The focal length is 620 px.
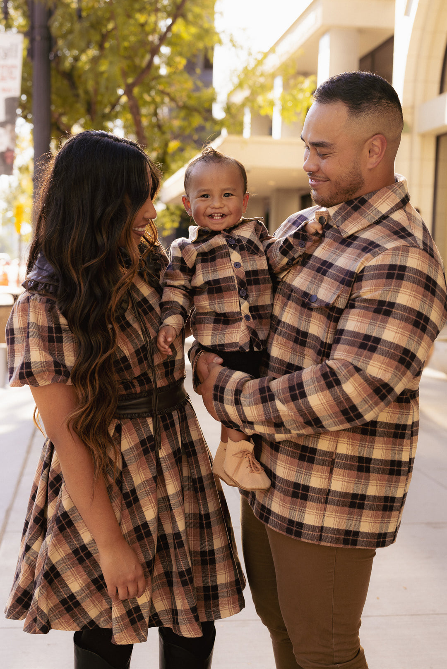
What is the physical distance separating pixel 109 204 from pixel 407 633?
8.15 feet

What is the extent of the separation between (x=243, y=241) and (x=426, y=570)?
93.3 inches

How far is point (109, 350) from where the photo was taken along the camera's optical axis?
171 centimetres

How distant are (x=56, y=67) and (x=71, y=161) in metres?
11.8

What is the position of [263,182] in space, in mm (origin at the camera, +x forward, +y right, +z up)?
(18656, 1208, 4618)

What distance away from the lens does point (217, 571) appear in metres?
2.02

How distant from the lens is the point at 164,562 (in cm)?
194

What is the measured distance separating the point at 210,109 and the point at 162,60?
4.36 ft

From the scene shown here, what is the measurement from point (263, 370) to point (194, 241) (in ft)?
1.94

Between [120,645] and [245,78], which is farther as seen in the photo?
[245,78]

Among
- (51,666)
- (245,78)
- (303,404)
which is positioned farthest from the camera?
(245,78)

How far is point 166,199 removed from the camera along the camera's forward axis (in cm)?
2167

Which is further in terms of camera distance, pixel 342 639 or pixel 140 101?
pixel 140 101

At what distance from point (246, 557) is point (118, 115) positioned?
12501 millimetres

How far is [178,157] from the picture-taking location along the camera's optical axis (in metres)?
14.0

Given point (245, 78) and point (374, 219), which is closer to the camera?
point (374, 219)

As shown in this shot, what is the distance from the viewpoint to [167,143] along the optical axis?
45.0 feet

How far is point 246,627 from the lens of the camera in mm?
3023

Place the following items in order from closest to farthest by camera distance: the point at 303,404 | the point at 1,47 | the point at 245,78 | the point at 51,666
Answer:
1. the point at 303,404
2. the point at 51,666
3. the point at 1,47
4. the point at 245,78

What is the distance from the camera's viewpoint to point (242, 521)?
2.26 metres

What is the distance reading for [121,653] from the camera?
1910 mm

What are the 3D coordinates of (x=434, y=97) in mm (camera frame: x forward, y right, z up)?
(11969, 4090, 4600)

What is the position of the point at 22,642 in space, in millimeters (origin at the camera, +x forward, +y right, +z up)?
(2887, -942, -1443)
